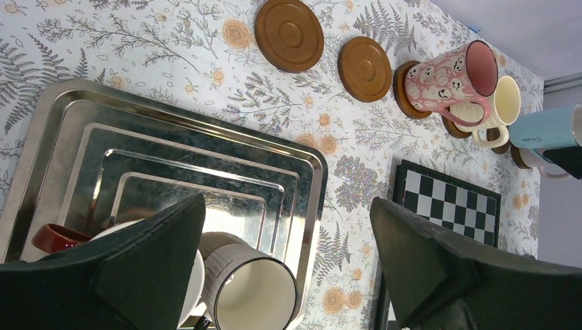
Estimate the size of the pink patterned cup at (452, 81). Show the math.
True span ≈ 12.7 cm
Edge pixels: (441, 55), (471, 126)
Span in the image = √((471 − 441)² + (126 − 55)²) = 77 px
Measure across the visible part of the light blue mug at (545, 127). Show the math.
True span ≈ 7.6 cm
Edge pixels: (544, 111), (548, 148)
Span in the image = √((548 − 544)² + (148 − 111)²) = 37 px
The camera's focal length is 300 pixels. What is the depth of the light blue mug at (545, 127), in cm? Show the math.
Distance = focal length × true span / span in the image = 300 × 7.6 / 37 = 61.6 cm
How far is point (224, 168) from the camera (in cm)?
37.9
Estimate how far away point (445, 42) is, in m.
0.615
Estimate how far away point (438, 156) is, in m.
0.585
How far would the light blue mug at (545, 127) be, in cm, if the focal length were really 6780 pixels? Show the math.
Distance = focal length × true span / span in the image = 6780 × 7.6 / 37 = 1392.6 cm
